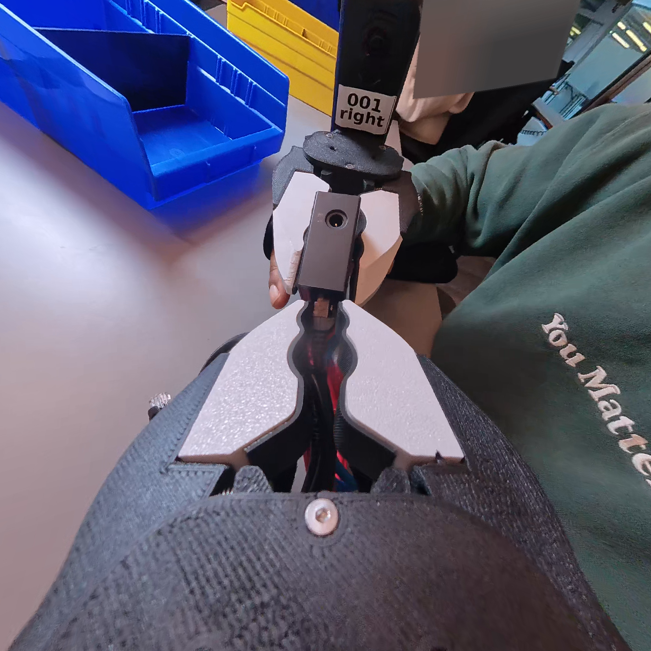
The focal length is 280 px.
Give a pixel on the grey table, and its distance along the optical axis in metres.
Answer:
(81, 299), 0.212 metres

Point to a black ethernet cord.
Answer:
(316, 407)

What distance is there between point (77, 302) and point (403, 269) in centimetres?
34.5

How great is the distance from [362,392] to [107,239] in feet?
0.914

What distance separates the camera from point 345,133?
0.695 feet

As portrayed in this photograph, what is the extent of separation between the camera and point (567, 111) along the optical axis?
12.106 feet

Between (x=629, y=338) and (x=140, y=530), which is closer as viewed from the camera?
(x=140, y=530)

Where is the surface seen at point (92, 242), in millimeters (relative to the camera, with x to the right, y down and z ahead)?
(-200, -72, 239)

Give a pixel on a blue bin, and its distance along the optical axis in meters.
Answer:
(153, 119), 0.347 meters

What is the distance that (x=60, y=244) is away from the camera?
227mm

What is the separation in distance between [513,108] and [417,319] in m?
1.031

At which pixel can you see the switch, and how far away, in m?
(331, 245), 0.136 m

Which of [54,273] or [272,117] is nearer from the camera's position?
[54,273]

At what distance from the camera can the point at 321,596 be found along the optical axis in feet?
0.135

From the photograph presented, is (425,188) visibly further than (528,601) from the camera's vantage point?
Yes

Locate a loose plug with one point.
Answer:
(158,402)

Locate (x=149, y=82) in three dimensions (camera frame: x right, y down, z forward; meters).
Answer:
(-0.209, -0.290, 0.331)

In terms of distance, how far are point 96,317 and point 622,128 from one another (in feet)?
1.554

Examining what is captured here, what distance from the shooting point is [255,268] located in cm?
29.6

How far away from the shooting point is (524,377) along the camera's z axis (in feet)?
0.793

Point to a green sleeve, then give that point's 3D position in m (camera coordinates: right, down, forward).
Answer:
(530, 245), at (0.205, -0.080, 0.280)

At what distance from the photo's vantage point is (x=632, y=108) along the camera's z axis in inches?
10.40

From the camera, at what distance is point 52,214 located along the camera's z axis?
0.778 ft
